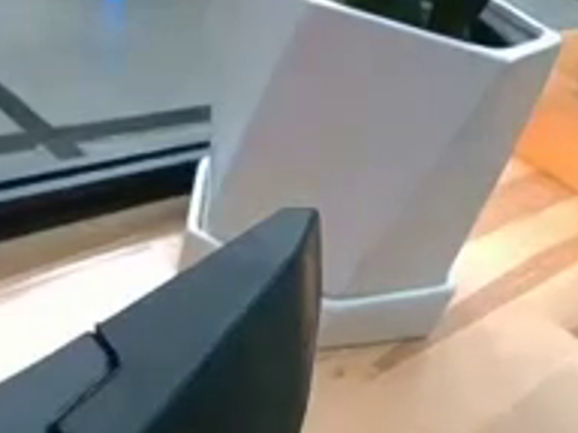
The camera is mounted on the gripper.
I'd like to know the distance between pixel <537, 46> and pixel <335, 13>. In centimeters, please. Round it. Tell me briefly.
They're about 9 centimeters apart.
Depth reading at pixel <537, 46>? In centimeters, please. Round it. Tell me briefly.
38 centimeters from the camera.
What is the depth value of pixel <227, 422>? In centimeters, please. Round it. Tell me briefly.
8 centimeters from the camera.
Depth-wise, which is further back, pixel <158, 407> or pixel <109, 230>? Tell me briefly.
Pixel <109, 230>, by depth.
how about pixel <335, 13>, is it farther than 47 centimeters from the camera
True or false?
false
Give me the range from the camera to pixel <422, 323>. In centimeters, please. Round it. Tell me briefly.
It's 43 centimeters away.
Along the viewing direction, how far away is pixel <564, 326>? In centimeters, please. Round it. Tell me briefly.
It's about 48 centimeters away.
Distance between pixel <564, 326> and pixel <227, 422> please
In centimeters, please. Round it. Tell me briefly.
Looks like 42 centimeters.
